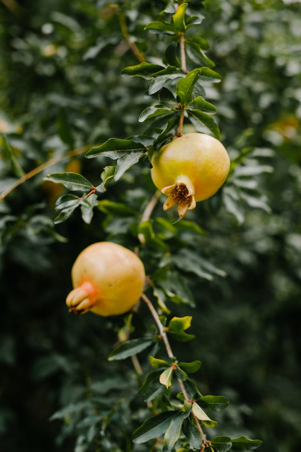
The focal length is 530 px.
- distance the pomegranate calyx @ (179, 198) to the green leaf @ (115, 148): 7.3 centimetres
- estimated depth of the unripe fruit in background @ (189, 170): 45.9 centimetres
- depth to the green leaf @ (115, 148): 48.0 centimetres
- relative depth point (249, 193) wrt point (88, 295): 17.2 centimetres
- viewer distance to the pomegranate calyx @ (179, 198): 48.4 centimetres
